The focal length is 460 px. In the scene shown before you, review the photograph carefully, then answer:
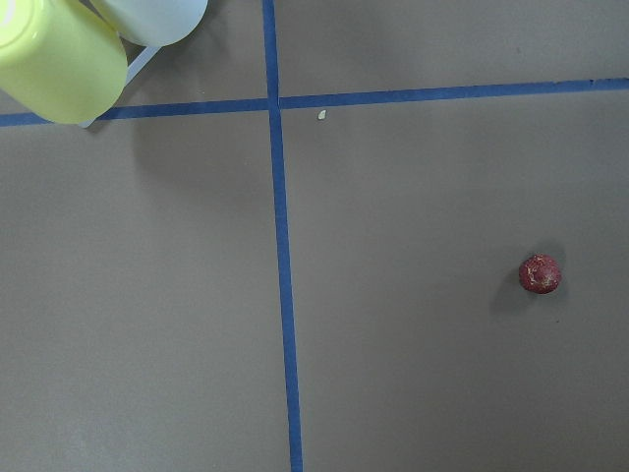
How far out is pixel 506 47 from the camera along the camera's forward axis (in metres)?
0.378

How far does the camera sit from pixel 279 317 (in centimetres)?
37.6

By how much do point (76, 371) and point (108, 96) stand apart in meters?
0.226

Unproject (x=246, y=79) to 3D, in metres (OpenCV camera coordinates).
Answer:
(-0.057, -0.131, 0.376)

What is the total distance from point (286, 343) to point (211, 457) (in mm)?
112

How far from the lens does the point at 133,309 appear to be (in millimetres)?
375

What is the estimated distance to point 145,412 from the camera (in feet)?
1.231

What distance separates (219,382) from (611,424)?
32.8 cm

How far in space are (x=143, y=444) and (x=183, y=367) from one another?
0.235 ft

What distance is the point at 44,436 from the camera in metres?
0.374

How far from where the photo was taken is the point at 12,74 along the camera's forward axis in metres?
0.230

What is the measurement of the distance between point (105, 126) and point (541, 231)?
369 mm

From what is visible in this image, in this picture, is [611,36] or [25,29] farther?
[611,36]

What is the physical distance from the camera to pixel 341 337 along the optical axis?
0.377 metres

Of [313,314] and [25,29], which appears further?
[313,314]

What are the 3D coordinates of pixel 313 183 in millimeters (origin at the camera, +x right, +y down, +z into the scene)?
(-2, -46, 377)

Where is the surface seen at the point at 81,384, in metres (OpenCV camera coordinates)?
(-0.192, 0.120, 0.375)

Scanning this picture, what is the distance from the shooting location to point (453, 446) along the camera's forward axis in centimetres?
37.8

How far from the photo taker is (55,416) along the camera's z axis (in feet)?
1.229

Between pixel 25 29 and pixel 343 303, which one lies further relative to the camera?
pixel 343 303

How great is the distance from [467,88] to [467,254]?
13.7 centimetres
